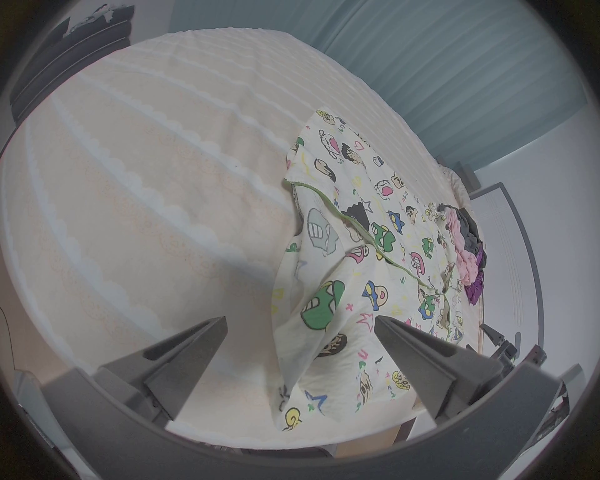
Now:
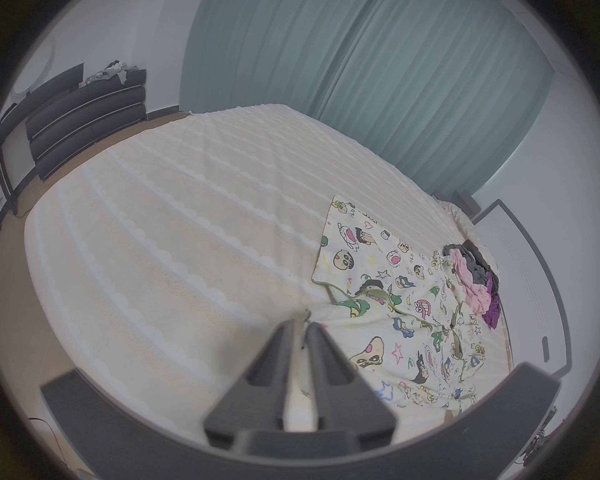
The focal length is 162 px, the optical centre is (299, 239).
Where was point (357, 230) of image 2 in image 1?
[344, 146]
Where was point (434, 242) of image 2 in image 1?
[430, 196]
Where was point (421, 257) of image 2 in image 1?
[415, 200]
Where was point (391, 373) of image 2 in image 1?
[365, 324]
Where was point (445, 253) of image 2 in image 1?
[440, 209]
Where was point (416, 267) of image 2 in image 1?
[409, 208]
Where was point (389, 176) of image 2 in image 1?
[392, 120]
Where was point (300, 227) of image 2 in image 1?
[267, 122]
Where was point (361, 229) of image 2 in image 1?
[349, 147]
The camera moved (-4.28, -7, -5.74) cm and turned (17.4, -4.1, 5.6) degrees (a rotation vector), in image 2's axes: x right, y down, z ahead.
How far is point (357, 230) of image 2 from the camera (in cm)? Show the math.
Same point in image 1: (344, 146)
Lens distortion: too large to triangulate
Depth by eye ≈ 35.3 cm
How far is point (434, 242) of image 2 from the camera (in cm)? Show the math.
Same point in image 1: (430, 196)
Lens distortion: too large to triangulate
Depth by eye ≈ 52.1 cm
